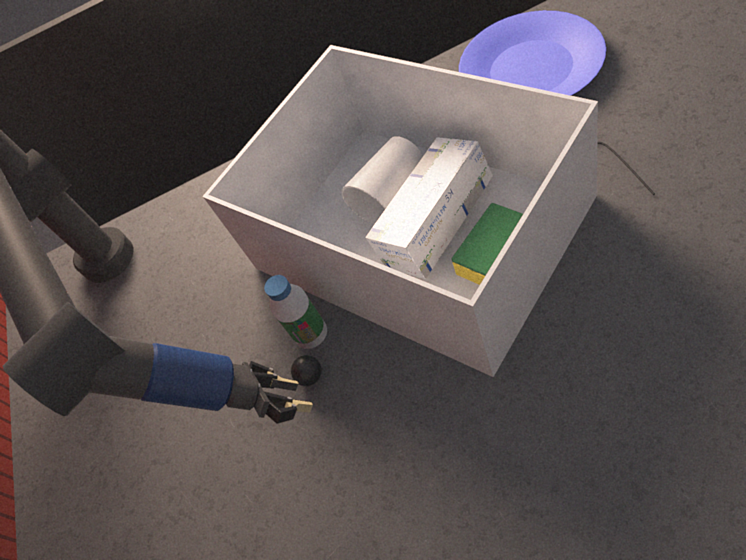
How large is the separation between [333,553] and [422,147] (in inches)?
23.78

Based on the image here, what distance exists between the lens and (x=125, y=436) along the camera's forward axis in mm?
896

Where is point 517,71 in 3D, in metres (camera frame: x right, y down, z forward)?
(0.233, -0.336, 1.067)

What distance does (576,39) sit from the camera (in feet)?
3.481

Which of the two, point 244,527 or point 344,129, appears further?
point 344,129

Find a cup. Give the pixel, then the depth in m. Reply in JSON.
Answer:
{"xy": [381, 179], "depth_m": 0.917}

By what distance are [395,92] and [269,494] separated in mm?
575

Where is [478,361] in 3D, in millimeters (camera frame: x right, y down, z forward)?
(125, 96, 783)

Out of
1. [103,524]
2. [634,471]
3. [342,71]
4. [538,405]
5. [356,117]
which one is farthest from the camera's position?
[356,117]

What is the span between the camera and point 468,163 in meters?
0.894

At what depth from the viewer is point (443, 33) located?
1.556 m

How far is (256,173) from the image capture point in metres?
0.918

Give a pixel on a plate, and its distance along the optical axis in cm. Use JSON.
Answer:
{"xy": [538, 52], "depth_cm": 107.9}

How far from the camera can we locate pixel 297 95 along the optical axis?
3.060 ft

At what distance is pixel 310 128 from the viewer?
0.980 m

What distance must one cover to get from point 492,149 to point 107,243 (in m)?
0.613

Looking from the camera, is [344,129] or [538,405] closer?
[538,405]

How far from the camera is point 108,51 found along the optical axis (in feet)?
4.253

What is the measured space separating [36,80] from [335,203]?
2.319ft
